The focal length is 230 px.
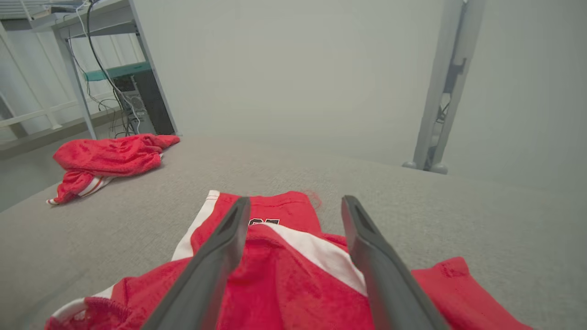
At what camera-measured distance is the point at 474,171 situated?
56.2 cm

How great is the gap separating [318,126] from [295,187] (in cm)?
40.3

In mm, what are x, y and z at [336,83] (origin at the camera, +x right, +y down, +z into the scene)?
(118, -216, 602)

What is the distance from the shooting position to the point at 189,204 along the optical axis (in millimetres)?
297

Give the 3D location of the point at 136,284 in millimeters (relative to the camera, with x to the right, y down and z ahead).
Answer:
(-125, 97, 176)

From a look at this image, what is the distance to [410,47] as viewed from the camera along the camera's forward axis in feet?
1.640

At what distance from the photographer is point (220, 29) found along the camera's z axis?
66.6 cm

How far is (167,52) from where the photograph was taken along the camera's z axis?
793 millimetres

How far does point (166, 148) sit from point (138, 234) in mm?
281

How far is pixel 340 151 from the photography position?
68.7cm

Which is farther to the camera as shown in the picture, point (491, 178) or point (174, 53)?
point (174, 53)

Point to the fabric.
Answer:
(293, 284)

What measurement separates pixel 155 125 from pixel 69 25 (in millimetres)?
577

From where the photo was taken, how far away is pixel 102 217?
0.962ft

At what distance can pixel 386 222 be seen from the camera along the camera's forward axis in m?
0.240

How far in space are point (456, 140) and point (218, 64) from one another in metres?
0.721

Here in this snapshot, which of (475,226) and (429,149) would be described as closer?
(475,226)

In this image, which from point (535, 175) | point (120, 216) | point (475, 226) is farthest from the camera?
point (535, 175)
